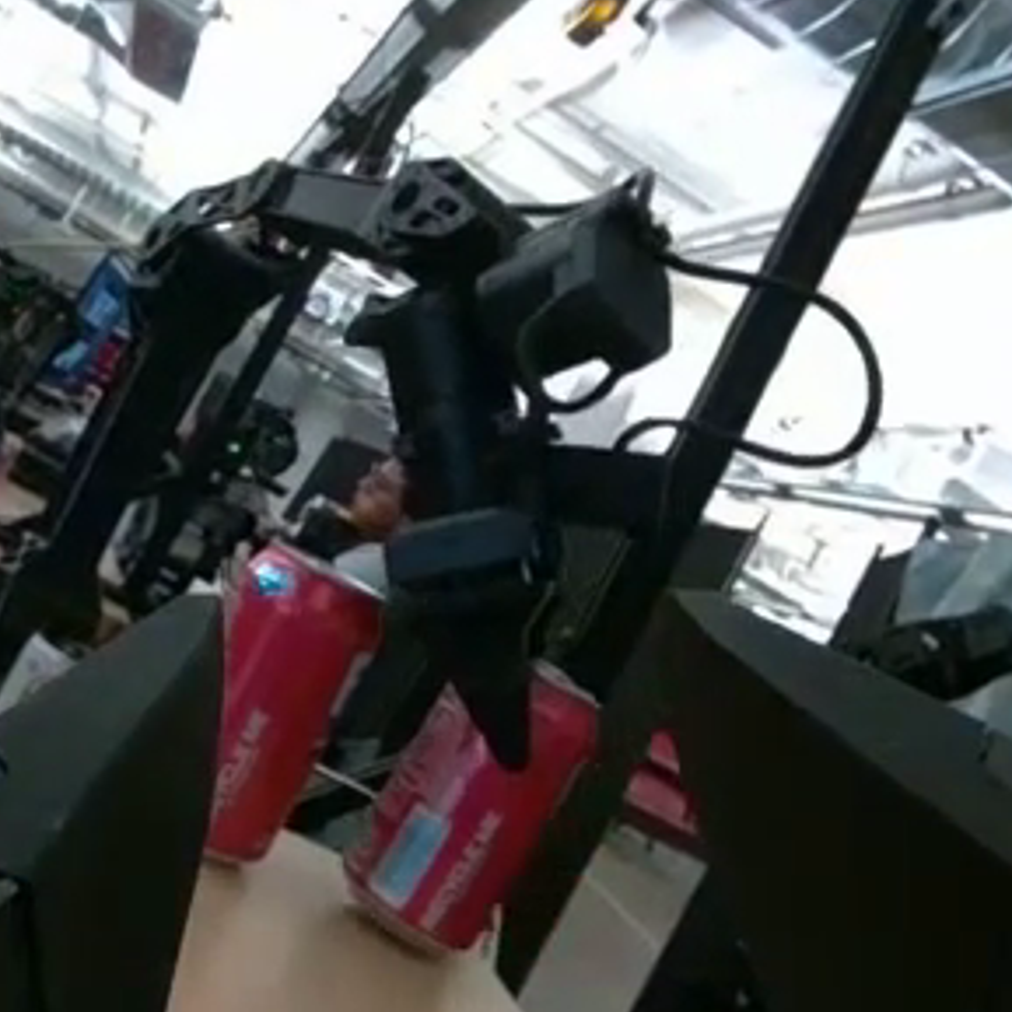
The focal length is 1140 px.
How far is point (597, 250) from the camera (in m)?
0.454
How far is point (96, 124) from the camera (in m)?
5.444
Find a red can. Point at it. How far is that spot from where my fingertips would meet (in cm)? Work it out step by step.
Where the fingertips would meet: at (456, 649), depth ≈ 11.0 cm
Red can: at (432, 866), depth ≈ 46.4 cm
Forward = object depth - fingertip depth = 46.4 - 11.0 = 35.4 cm
Right of the fingertips ≈ 2.3 cm
Down from the fingertips ≈ 15.1 cm
Total distance = √(forward² + right² + down²) = √(35.4² + 2.3² + 15.1²) = 38.6 cm
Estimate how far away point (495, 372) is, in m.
0.503
